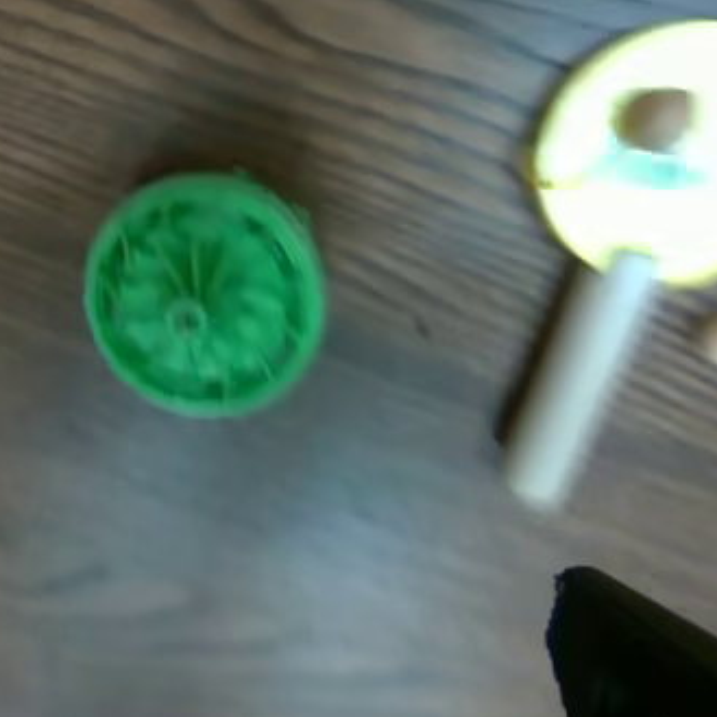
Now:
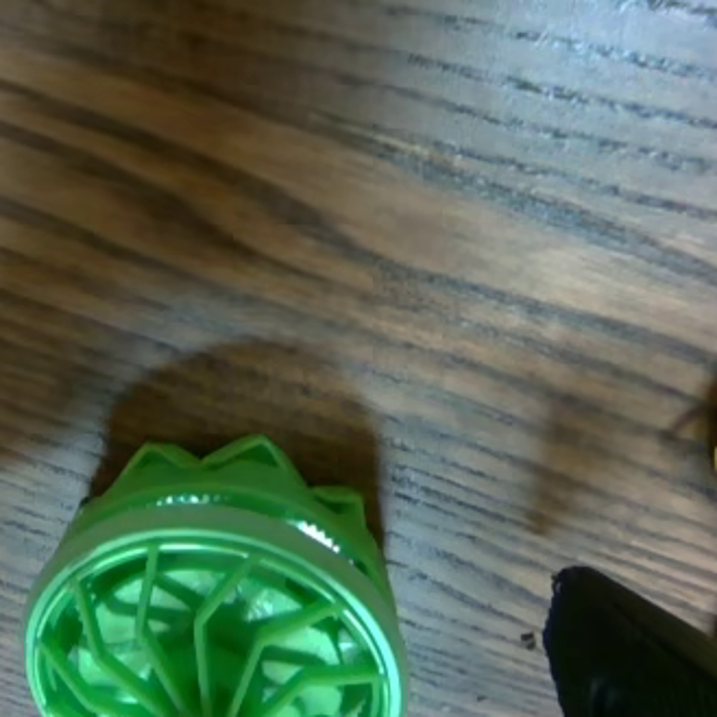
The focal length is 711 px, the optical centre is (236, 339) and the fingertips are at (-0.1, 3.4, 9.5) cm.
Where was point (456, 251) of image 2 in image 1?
[362, 35]
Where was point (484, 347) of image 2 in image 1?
[383, 102]
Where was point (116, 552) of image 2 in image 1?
[145, 206]
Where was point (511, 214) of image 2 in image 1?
[394, 8]
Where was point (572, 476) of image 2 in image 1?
[441, 194]
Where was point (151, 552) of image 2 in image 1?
[165, 204]
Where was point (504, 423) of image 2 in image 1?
[396, 157]
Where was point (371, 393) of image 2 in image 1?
[313, 136]
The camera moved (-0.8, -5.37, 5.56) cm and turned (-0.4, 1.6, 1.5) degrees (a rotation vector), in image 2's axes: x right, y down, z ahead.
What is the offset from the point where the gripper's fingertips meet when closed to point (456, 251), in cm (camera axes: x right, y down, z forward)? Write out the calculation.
Same point in image 1: (362, 35)
Lens distortion: small
With the camera's turn undone = (362, 35) rotated by (0.4, -1.6, -1.5) degrees = (334, 28)
Disparity in y = 28 − 251 = -223 px
Pixels from centre = 28 − 339 = -311 px
Depth = (focal length × move down − pixels from centre × move ahead) ÷ disparity = (711 × (-5.37) − (-311) × 5.56) ÷ (-223) = (-3818.07 − (-1729.16)) ÷ (-223) = -2088.91 ÷ (-223) = 9.4 cm
Right of the camera = (x − centre x) × depth ÷ focal length = (456 − 236) × 9.4 ÷ 711 = 2.9 cm
Down from the camera = (y − centre y) × depth ÷ focal length = (251 − 339) × 9.4 ÷ 711 = -1.2 cm
From the fingertips = (right, down, depth) − fingertips = (2.9, -1.2, 9.4) − (-0.1, 3.4, 9.5) = (3.0, -4.6, -0.1) cm
Between the fingers? no
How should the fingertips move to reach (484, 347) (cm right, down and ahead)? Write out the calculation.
Same point in image 1: (383, 102)
Lens distortion: small
With the camera's turn undone = (383, 102) rotated by (0.4, -1.6, -1.5) degrees = (356, 94)
Disparity in y = 94 − 347 = -253 px
Pixels from centre = 94 − 339 = -245 px
Depth = (focal length × move down − pixels from centre × move ahead) ÷ disparity = (711 × (-5.37) − (-245) × 5.56) ÷ (-253) = (-3818.07 − (-1362.2)) ÷ (-253) = -2455.87 ÷ (-253) = 9.7 cm
Right of the camera = (x − centre x) × depth ÷ focal length = (484 − 236) × 9.7 ÷ 711 = 3.4 cm
Down from the camera = (y − centre y) × depth ÷ focal length = (347 − 339) × 9.7 ÷ 711 = 0.1 cm
From the fingertips = (right, down, depth) − fingertips = (3.4, 0.1, 9.7) − (-0.1, 3.4, 9.5) = (3.5, -3.3, 0.2) cm
Between the fingers? no
